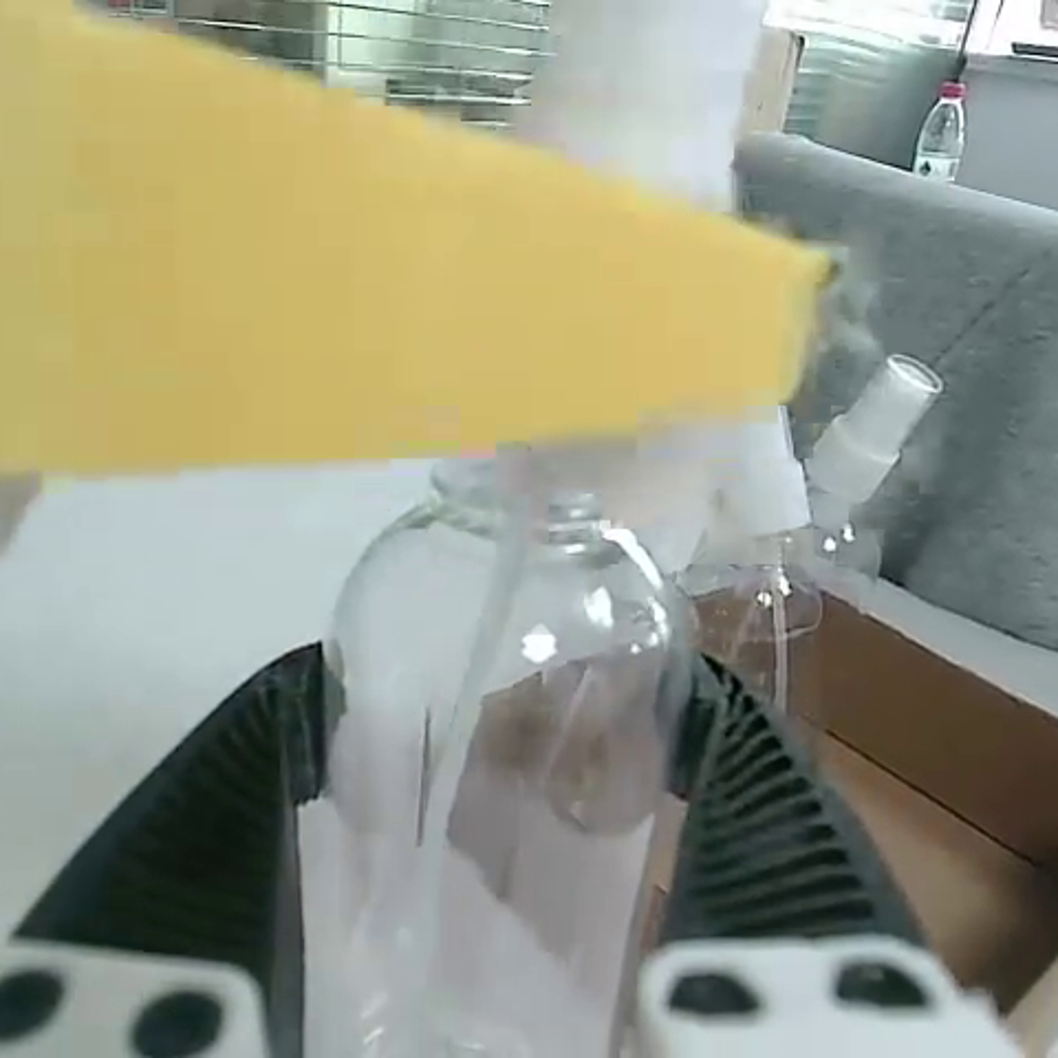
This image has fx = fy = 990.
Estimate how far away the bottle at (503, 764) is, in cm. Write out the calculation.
True size ≈ 4.2 cm
Endpoints: (331, 740), (665, 787)
Apparent size = √((665 − 331)² + (787 − 740)²) = 337 px
Depth = focal length × true size ÷ apparent size = 990 × 4.2 ÷ 337 = 12.3 cm
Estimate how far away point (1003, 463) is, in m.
0.44
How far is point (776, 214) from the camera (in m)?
0.48
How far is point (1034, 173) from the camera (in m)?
2.02
